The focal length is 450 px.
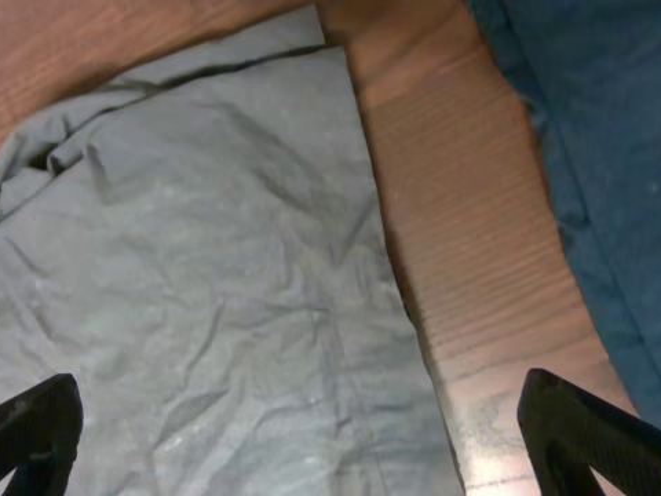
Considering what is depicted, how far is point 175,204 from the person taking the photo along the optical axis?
0.27 metres

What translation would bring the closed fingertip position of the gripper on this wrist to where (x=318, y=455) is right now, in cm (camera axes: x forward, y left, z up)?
(18.9, 0.0, -9.7)

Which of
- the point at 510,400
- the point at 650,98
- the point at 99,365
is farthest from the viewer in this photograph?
the point at 99,365

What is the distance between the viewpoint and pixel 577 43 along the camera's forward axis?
226 mm

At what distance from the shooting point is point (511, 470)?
10.79 inches

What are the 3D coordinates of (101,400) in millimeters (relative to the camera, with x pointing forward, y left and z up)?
(293, 157, -104)

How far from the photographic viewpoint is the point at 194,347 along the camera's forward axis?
0.920ft

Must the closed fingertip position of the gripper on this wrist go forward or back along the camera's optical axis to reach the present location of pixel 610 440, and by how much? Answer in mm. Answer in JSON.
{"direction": "back", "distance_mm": 22}

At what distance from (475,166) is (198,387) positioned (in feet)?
0.71

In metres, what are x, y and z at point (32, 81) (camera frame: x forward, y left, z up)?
(0.262, 0.186, 0.103)

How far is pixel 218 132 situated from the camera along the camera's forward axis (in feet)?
0.84

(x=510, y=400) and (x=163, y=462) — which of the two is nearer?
(x=510, y=400)

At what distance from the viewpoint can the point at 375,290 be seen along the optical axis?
0.867ft

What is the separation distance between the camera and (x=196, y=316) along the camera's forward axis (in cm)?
27.7

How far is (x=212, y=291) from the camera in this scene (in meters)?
0.27

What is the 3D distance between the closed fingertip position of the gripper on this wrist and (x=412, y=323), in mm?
180

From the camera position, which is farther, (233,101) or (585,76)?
(233,101)

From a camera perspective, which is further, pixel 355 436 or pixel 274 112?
pixel 355 436

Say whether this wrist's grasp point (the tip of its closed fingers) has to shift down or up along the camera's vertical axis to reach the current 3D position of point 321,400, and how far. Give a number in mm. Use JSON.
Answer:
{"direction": "down", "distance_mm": 60}

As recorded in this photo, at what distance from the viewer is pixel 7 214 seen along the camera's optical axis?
27.8 centimetres

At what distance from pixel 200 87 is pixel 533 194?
196 millimetres

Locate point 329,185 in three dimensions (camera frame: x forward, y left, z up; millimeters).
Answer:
(257, 1, 36)

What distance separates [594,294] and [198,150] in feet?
0.77

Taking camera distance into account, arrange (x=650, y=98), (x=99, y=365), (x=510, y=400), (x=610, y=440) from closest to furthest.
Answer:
(x=610, y=440), (x=650, y=98), (x=510, y=400), (x=99, y=365)

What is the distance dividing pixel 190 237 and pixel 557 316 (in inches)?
8.51

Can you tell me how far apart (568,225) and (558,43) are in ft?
0.30
